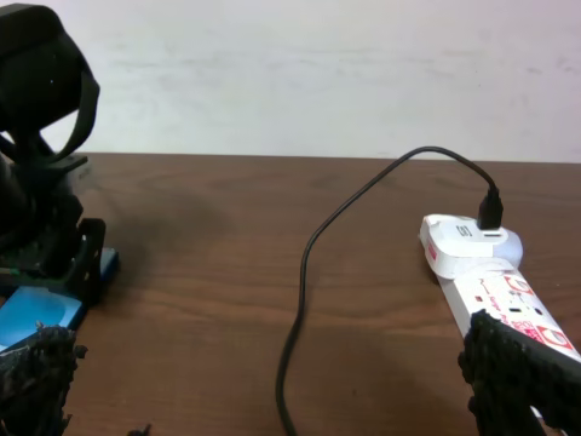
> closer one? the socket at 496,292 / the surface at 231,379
The surface at 231,379.
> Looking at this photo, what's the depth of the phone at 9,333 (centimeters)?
Roughly 29.2 centimeters.
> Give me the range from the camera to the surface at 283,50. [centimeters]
I'd say 54.6 centimeters.
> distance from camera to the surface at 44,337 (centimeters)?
Estimated at 8.3 centimeters.
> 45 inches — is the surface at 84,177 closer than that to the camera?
yes
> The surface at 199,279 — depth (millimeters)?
Maybe 368 millimeters.
